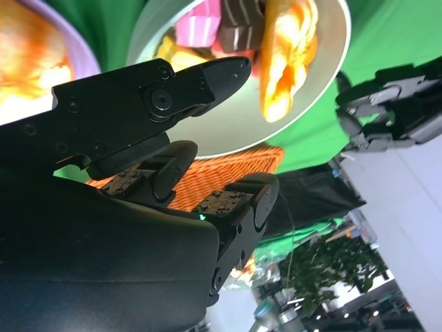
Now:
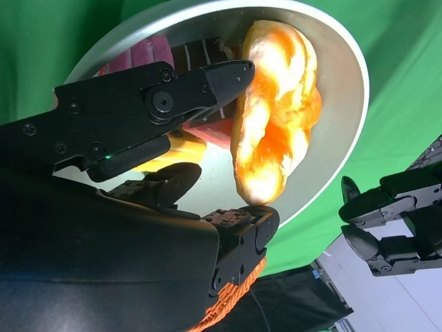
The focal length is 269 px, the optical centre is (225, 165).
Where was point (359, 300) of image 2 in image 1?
[377, 198]
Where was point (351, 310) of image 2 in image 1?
[364, 203]
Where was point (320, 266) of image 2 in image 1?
[339, 167]
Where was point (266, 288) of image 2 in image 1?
[289, 185]
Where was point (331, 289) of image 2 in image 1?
[347, 186]
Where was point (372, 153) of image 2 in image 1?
[387, 58]
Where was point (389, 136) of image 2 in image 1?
[406, 40]
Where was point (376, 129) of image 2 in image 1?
[391, 35]
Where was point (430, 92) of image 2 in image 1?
out of view
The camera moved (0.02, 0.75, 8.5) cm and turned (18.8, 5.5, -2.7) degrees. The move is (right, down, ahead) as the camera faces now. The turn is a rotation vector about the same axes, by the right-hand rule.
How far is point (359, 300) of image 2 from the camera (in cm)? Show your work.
Match in image 1: (377, 198)
Lens distortion: small
Corrected for the turn = (377, 198) rotated by (-18.8, -5.5, 2.7) degrees = (354, 298)
Disparity in x = 354 - 359 = -5 px, too small to triangulate
Depth ~ 226.2 cm
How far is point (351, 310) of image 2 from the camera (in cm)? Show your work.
Match in image 1: (364, 203)
Lens distortion: small
Corrected for the turn = (364, 203) rotated by (-18.8, -5.5, 2.7) degrees = (342, 304)
Disparity in x = 342 - 351 = -9 px, too small to triangulate
Depth ~ 102.9 cm
